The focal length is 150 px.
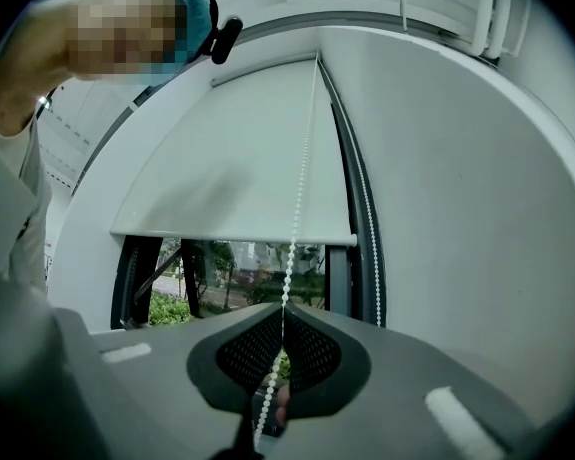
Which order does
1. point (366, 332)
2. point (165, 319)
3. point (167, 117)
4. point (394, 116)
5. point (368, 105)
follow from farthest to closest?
1. point (165, 319)
2. point (167, 117)
3. point (368, 105)
4. point (394, 116)
5. point (366, 332)

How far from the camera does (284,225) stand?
10.73 inches

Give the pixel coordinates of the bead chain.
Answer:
(301, 182)

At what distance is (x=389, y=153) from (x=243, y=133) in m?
0.394

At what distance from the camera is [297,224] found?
0.888 feet

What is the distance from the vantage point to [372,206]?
0.787 ft

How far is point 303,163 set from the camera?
32.2cm

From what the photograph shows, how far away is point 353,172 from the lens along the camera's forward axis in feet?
0.899

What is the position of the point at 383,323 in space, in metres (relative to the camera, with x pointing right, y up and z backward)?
(0.136, -0.132, -0.172)

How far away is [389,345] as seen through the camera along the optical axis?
47 millimetres

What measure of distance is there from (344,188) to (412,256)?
0.647ft

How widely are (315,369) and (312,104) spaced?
61.5 cm

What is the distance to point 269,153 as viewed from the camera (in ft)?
1.133

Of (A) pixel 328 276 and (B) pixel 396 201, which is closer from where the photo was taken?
(B) pixel 396 201

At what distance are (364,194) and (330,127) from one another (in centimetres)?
24.2

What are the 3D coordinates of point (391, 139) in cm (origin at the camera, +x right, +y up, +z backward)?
(12.4, 10.9, -14.5)

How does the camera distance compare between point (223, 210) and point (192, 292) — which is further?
point (192, 292)

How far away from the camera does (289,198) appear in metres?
0.293
